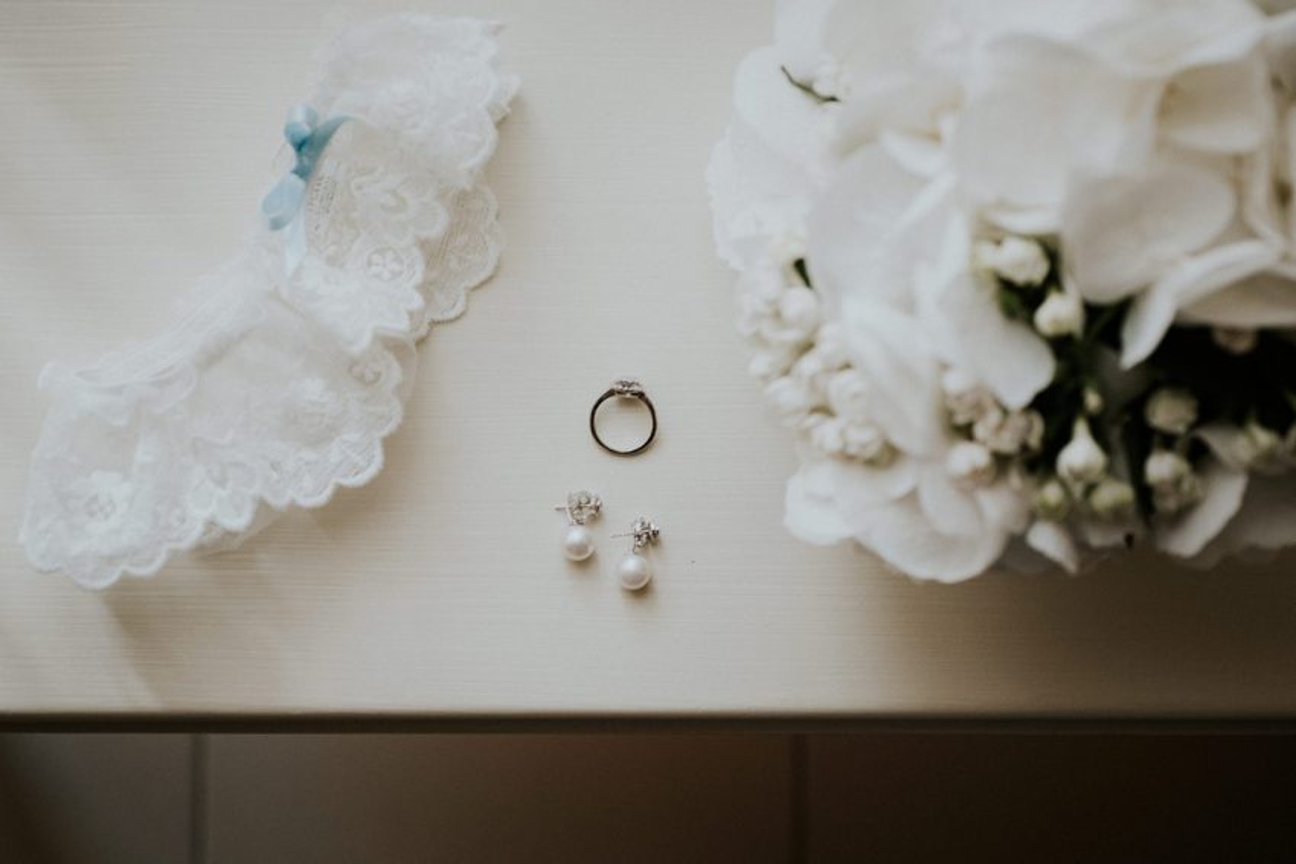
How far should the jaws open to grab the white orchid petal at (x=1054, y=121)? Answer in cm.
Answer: 4.8 cm.
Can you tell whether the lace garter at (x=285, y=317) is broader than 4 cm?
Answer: Yep.
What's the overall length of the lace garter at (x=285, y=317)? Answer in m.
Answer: 0.203 m.
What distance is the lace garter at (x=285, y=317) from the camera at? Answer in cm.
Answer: 46.5 cm.
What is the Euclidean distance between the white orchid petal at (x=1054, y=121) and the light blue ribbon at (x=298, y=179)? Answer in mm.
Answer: 221 mm.
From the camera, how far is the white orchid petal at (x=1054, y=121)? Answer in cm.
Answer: 34.9 cm.
